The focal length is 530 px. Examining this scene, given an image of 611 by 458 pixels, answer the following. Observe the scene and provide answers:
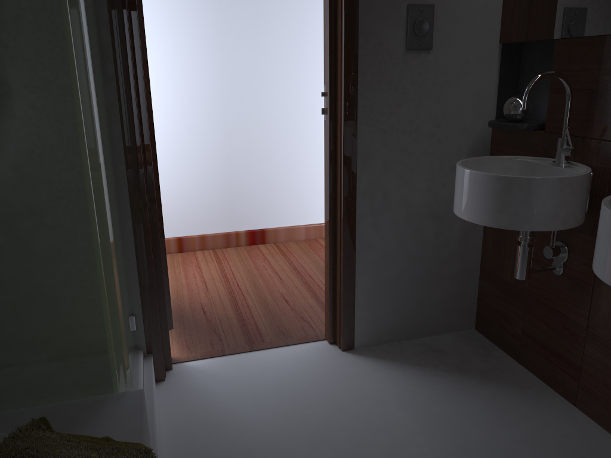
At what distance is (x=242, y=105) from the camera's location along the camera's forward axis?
11.4 ft

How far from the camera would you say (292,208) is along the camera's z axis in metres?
3.76

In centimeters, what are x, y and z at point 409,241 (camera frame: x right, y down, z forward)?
(44, 5, 226)

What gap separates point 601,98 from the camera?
65.9 inches

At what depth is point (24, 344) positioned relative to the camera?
1.18 m

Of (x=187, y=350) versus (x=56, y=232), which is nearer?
(x=56, y=232)

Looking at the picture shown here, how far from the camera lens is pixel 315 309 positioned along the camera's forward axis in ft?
8.89

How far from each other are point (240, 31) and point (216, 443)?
8.27 ft

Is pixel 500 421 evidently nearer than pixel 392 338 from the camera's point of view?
Yes

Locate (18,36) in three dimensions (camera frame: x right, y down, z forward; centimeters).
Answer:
(-55, -37, 102)

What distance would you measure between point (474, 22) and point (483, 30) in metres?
0.05

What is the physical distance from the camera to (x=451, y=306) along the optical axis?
242 cm

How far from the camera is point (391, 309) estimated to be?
2328mm

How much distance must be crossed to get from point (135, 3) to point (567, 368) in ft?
6.54

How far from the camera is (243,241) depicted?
145 inches

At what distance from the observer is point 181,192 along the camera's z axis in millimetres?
3508

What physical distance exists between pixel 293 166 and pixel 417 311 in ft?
5.39

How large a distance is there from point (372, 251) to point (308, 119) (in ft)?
5.41

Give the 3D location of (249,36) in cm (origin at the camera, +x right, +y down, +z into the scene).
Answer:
(-36, -122, 336)

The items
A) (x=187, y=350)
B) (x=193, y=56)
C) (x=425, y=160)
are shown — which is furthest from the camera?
(x=193, y=56)

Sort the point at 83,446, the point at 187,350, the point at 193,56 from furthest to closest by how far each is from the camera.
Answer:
1. the point at 193,56
2. the point at 187,350
3. the point at 83,446

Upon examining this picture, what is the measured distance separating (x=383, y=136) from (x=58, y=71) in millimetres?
1313
